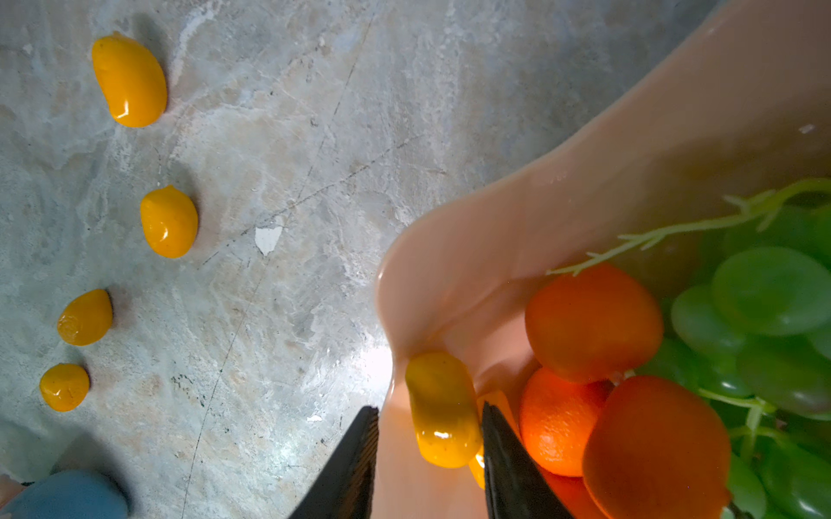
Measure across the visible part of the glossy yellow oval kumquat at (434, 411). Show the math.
Physical span: about 2.2 cm
Opposite edges: (411, 415), (476, 404)
Span in pixels = sqrt((476 - 411)^2 + (415 - 404)^2) = 66 px
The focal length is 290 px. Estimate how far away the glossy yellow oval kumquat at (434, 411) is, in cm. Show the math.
Distance from the camera = focal length * physical span / span in pixels = 290 * 2.2 / 66 = 9.7 cm
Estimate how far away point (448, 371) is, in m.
0.10
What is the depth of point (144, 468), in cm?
25.2
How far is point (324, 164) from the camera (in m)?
0.15
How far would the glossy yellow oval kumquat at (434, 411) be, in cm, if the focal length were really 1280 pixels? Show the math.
Distance from the camera = focal length * physical span / span in pixels = 1280 * 2.2 / 66 = 42.7 cm
